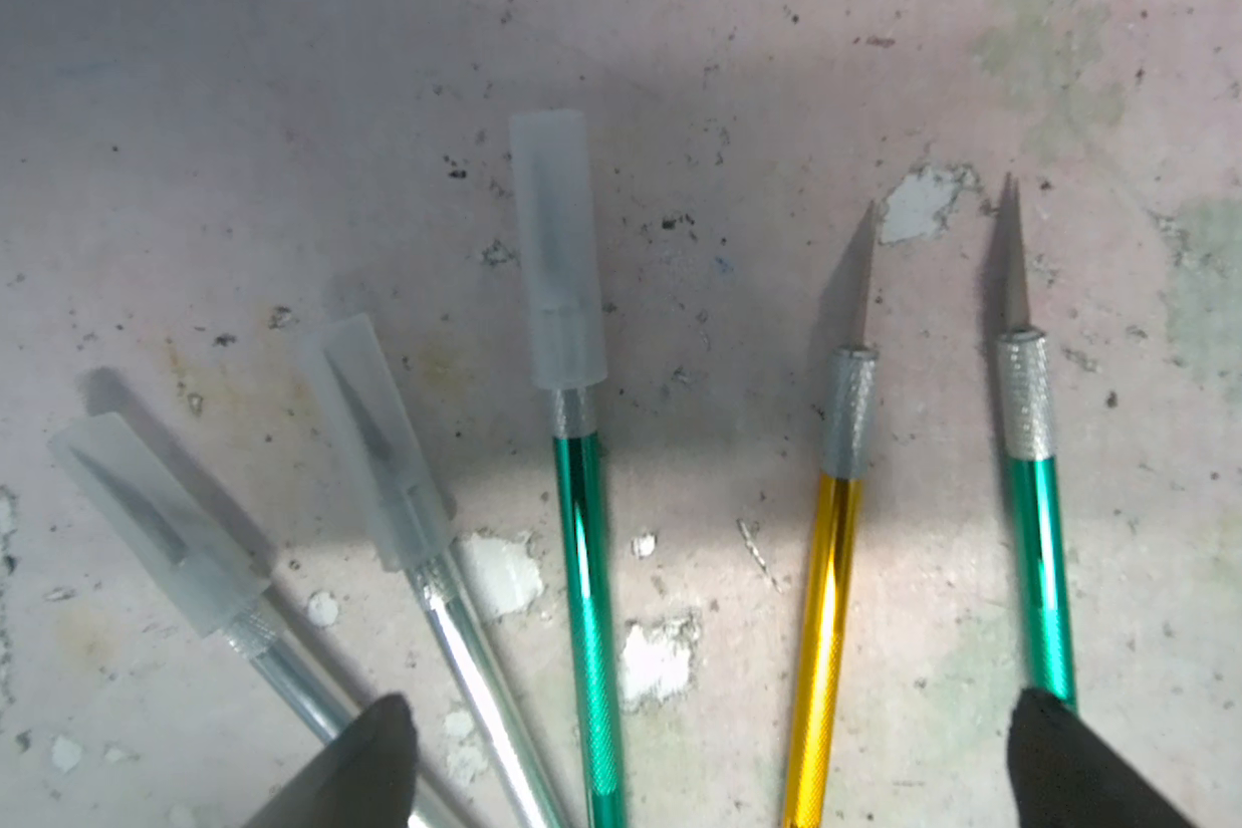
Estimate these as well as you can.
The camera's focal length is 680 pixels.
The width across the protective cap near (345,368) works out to 1.3 cm.
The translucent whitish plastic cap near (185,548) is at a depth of 11.4 cm.
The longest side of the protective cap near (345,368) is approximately 4.0 cm.
